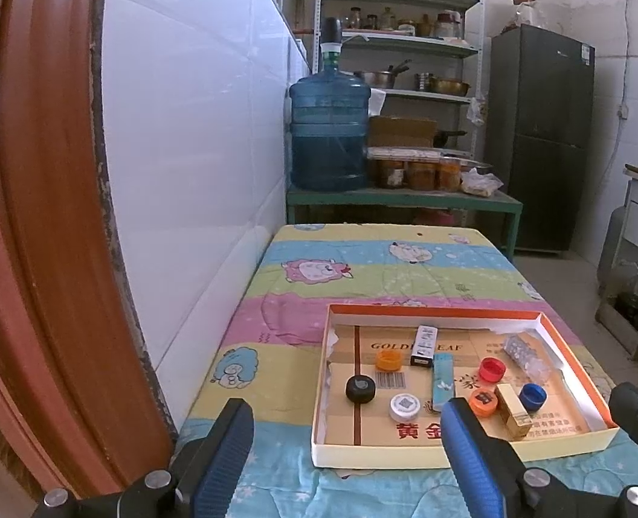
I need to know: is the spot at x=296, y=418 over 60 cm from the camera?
Nope
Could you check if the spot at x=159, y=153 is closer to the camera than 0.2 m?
Nope
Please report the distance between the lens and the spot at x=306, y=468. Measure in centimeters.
Looks like 27.3 cm.
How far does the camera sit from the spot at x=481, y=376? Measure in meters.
Somewhere near 0.367 m.
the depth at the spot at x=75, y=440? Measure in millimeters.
Maybe 196 mm.
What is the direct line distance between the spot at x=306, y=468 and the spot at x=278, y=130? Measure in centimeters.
88.6 cm
